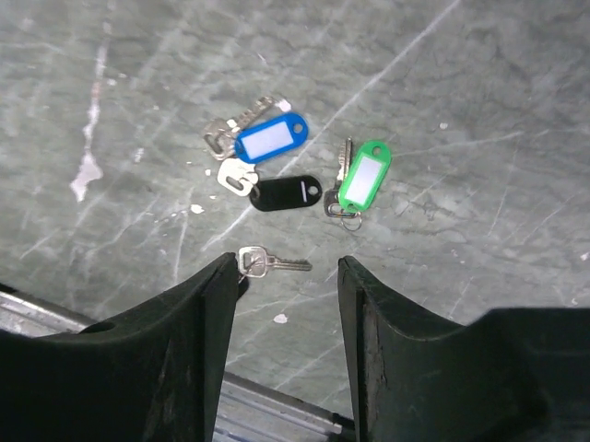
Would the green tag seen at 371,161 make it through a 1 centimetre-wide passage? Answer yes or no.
no

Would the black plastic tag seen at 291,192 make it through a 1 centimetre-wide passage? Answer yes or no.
no

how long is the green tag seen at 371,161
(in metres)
That's around 0.049 metres.

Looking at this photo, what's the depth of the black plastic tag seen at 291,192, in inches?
Maybe 9.5 inches.

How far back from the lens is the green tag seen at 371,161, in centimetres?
The depth is 22.8 centimetres.

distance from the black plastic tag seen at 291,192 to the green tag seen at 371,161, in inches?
Somewhere around 2.2 inches.

